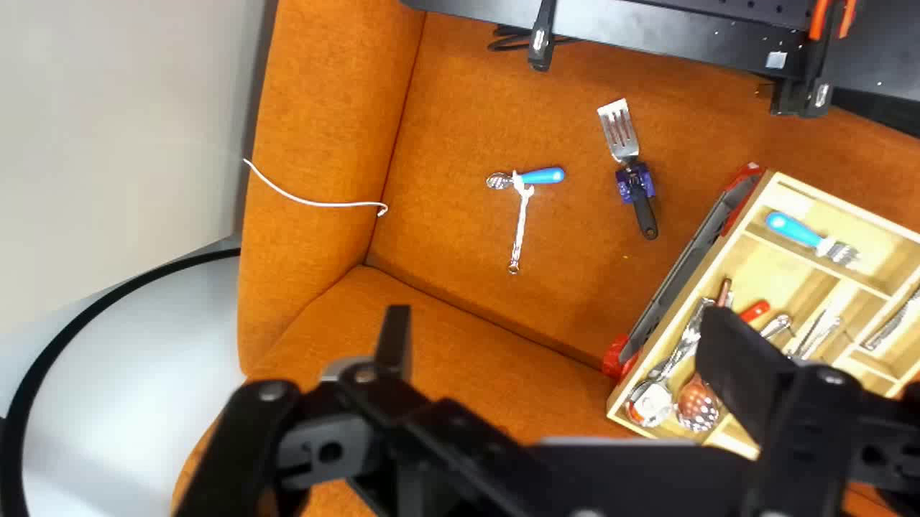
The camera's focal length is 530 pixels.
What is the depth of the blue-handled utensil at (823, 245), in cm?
71.0
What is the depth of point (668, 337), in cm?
83.9
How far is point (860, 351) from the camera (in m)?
0.758
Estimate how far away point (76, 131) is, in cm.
60.8
